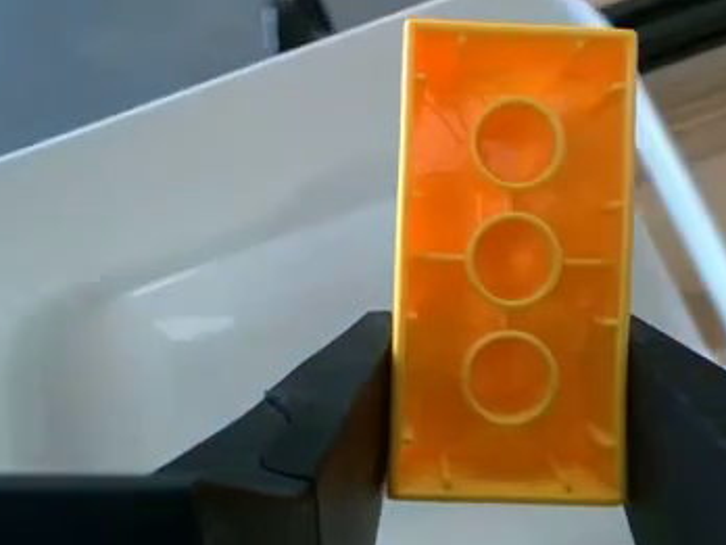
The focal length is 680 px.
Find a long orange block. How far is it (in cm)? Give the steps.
Pixel: (512, 312)
Edge pixels: (507, 502), (519, 26)
Size in pixels = √((519 − 507)² + (502 − 26)²) = 476 px
Real size ≈ 6.2 cm
Depth = focal length × real size / size in pixels = 680 × 6.2 / 476 = 8.9 cm
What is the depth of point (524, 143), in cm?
8.9
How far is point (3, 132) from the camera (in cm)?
126.4
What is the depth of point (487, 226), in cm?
8.9
